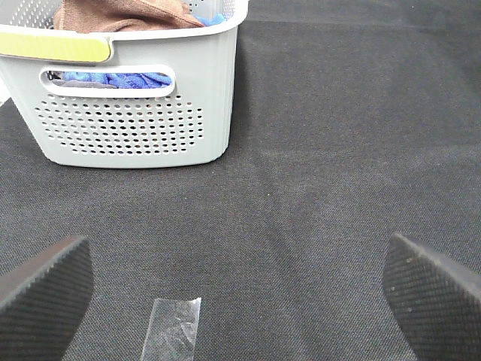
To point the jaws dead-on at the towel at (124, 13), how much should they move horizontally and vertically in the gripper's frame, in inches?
left 5.4 inches; up 3.2 inches

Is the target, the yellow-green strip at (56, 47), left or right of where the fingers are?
left

